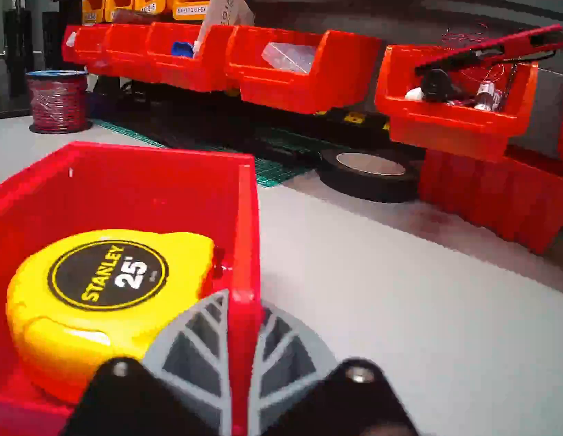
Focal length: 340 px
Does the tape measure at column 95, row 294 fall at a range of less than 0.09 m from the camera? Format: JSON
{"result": false}
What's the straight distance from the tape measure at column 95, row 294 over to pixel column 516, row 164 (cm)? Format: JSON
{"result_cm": 33}
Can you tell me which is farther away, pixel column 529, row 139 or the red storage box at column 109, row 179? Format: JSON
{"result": "pixel column 529, row 139"}
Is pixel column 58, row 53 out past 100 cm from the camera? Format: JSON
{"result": false}
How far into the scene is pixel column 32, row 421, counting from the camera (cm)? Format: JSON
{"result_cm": 8}
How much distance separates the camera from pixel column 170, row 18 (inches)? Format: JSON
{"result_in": 20}
